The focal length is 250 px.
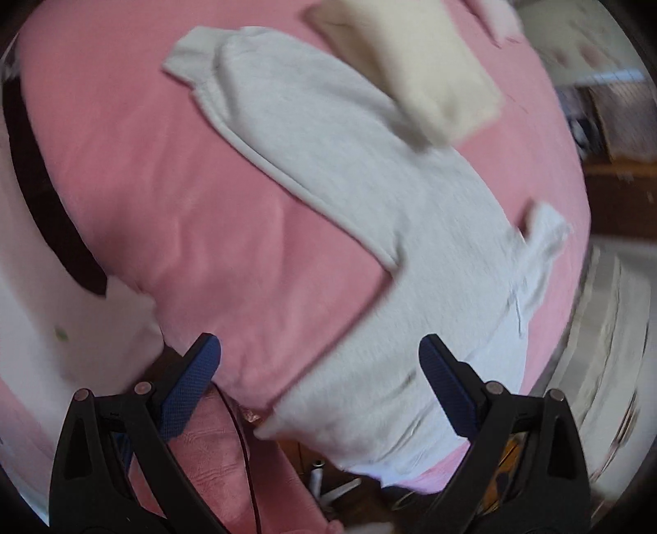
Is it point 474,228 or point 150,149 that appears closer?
point 150,149

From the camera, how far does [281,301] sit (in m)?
0.303

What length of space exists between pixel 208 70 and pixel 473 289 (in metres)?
0.524

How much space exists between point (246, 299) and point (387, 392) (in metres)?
0.249

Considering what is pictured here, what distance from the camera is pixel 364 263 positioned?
0.334 metres

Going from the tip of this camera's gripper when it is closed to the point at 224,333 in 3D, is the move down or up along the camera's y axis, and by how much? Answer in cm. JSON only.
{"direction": "down", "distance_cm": 4.6}

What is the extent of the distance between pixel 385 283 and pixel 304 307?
0.117m

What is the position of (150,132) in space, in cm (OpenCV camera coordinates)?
(-21.1, -16.3, 21.9)

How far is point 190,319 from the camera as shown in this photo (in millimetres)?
267

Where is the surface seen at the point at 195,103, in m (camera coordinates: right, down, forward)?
(-0.160, -0.203, 0.236)

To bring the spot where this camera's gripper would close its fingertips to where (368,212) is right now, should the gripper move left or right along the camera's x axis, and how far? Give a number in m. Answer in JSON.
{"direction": "right", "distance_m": 0.056}

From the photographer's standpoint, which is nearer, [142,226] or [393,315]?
[142,226]

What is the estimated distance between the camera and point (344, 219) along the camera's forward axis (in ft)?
1.022

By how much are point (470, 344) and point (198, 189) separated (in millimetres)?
498

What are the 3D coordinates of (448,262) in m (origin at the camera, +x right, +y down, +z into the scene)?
(0.188, -0.008, 0.356)

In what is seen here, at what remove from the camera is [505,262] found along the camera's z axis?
0.405 meters

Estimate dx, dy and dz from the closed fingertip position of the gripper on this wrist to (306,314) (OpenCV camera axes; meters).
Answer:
(-0.023, 0.024, 0.184)

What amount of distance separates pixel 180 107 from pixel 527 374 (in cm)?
110.5

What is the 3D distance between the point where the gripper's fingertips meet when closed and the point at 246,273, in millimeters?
181

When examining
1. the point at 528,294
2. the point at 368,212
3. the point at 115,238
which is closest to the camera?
the point at 115,238

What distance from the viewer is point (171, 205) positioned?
24.3 cm

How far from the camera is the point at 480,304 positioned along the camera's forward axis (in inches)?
15.46

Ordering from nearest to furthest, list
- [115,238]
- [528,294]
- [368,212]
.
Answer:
[115,238]
[368,212]
[528,294]

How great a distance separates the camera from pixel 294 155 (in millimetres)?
280

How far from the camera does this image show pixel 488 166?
1.320ft

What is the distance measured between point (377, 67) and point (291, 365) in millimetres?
441

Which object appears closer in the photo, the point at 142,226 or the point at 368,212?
the point at 142,226
